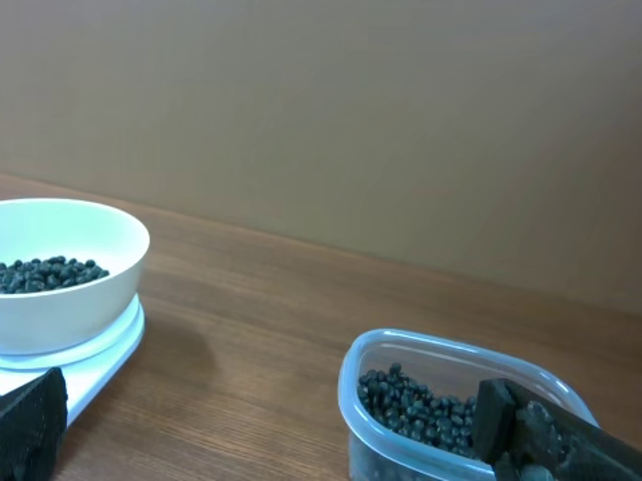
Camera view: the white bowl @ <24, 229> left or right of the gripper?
left
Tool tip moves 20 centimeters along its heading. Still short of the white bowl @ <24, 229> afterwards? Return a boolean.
true
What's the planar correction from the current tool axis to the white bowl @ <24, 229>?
22.9 centimeters left; 8.1 centimeters down
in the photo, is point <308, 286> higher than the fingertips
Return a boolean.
true
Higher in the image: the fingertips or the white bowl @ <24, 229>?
the white bowl @ <24, 229>
